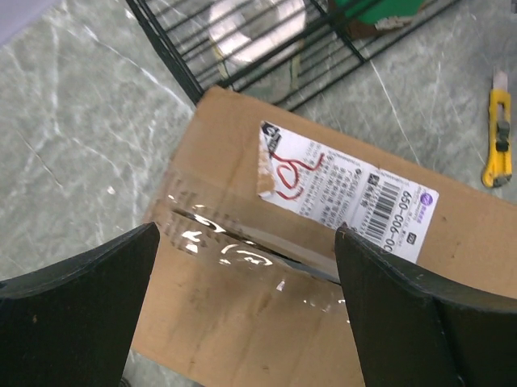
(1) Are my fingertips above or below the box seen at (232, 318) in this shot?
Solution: The fingertips appear above the box seen at (232, 318) in the shot.
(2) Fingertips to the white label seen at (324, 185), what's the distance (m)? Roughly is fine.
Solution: My estimate: 0.08 m.
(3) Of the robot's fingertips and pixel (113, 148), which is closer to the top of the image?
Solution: Pixel (113, 148) is closer to the top edge than the robot's fingertips.
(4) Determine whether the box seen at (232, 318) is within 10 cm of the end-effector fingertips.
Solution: yes
